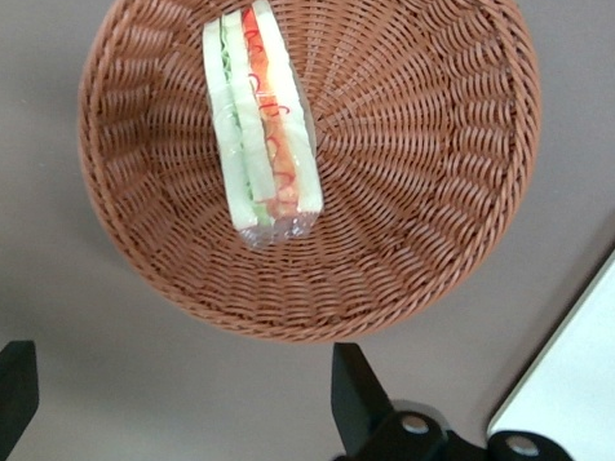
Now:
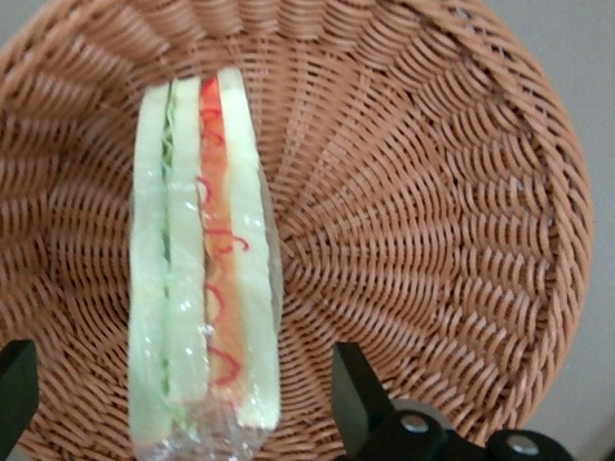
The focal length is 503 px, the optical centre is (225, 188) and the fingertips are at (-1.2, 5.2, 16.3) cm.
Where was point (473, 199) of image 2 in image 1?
[455, 67]
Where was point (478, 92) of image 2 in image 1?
out of view
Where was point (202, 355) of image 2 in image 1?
[270, 176]
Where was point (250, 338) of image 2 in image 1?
[297, 159]
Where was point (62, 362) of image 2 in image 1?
[173, 234]
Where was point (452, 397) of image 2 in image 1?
[458, 217]
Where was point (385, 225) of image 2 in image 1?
[390, 96]
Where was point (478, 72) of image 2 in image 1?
out of view
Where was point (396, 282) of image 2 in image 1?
[405, 139]
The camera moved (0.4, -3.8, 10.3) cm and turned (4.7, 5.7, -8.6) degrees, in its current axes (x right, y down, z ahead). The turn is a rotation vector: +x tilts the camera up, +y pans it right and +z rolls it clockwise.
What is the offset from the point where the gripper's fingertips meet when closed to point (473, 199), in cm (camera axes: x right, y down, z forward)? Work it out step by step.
Same point in image 1: (455, 67)
Lens distortion: small
Corrected for the turn = (455, 67) rotated by (-4.7, -5.7, 8.6) degrees = (406, 144)
Shift in x = 406 − 473 = -67 px
Pixels from centre = 406 − 225 = 181 px
Depth = (focal length × move right − pixels from centre × move ahead) ÷ shift = (503 × 0.4 − 181 × 10.3) ÷ (-67) = (201.2 − 1864.3) ÷ (-67) = -1663.1 ÷ (-67) = 24.8 cm
Right of the camera = (x − centre x) × depth ÷ focal length = (473 − 225) × 24.8 ÷ 503 = 12.2 cm
Down from the camera = (y − centre y) × depth ÷ focal length = (199 − 188) × 24.8 ÷ 503 = 0.5 cm
Offset = (right, down, depth) − fingertips = (12.2, 0.5, 24.8) − (-1.2, 5.2, 16.3) = (13.4, -4.7, 8.5) cm
Between the fingers? no
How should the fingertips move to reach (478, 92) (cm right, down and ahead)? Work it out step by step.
Same point in image 1: out of view, so can't triangulate
Estimated depth ≈ 21.6 cm
Right of the camera ≈ 11.0 cm
Down from the camera ≈ -4.2 cm
Offset = (right, down, depth) − fingertips = (11.0, -4.2, 21.6) − (-1.2, 5.2, 16.3) = (12.2, -9.4, 5.3) cm
Between the fingers? no
